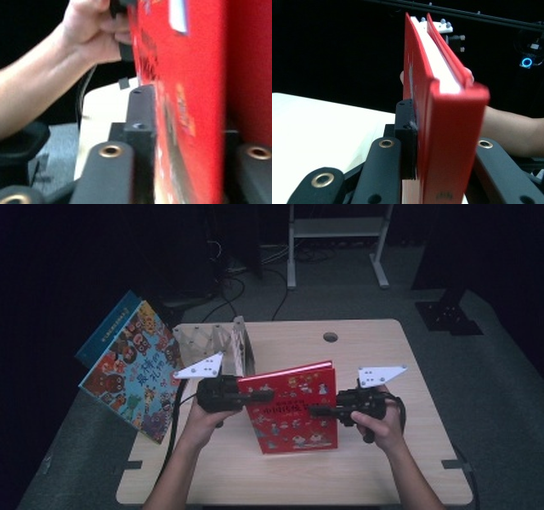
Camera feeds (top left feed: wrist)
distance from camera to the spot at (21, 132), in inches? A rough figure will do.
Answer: 19 inches
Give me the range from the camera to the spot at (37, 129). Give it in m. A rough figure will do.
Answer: 0.47 metres
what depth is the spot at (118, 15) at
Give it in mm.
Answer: 253 millimetres
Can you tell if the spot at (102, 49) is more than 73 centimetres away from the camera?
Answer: no
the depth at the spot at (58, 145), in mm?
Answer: 1600 millimetres
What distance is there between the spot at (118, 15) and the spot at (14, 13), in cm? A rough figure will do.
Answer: 99 centimetres
